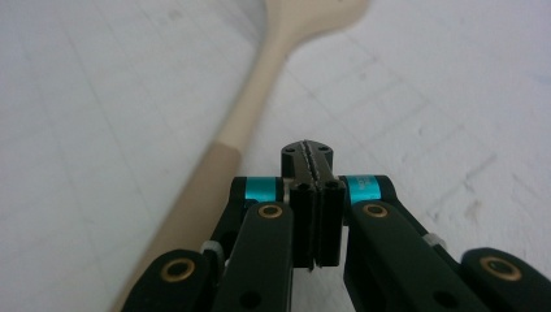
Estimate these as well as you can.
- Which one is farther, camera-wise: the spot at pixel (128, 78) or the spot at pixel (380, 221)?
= spot at pixel (128, 78)
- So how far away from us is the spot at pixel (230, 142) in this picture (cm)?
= 13.3
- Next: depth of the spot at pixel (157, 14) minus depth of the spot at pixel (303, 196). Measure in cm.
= 10.9
